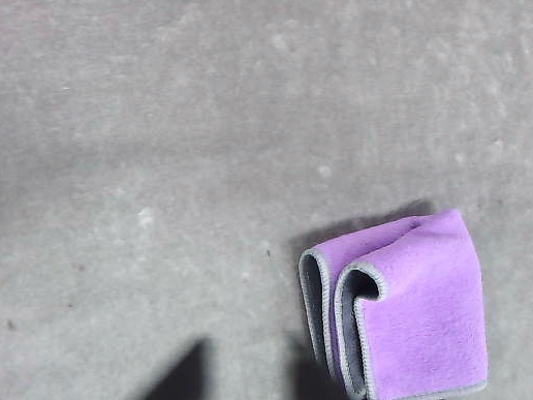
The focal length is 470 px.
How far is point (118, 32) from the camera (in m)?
0.266
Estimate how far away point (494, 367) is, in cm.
37.6
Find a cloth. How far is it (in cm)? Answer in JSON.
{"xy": [394, 288], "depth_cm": 28.4}
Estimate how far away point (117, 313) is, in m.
0.257
